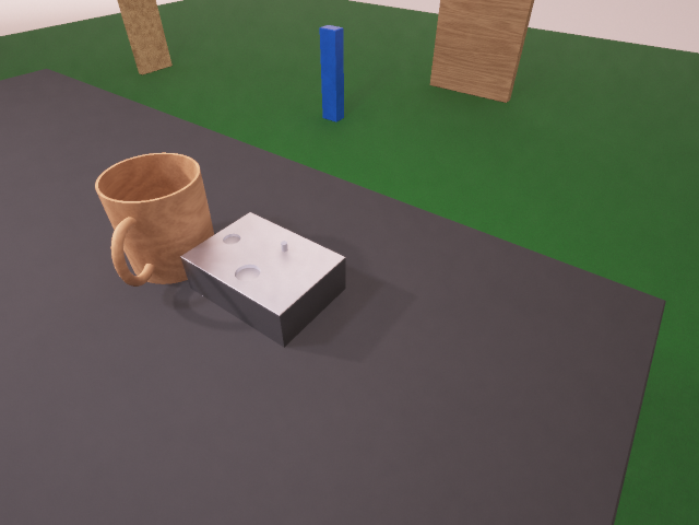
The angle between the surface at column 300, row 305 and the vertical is 1°.
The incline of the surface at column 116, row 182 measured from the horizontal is 89°.
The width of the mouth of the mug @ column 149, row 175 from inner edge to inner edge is 93 mm.
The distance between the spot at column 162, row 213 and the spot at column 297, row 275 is 141 mm.
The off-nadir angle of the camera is 49°.
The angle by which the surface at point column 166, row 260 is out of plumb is 2°.
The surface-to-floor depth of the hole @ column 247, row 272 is 4 mm.
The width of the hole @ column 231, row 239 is 18 mm.
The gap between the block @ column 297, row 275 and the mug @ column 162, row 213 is 8 mm.
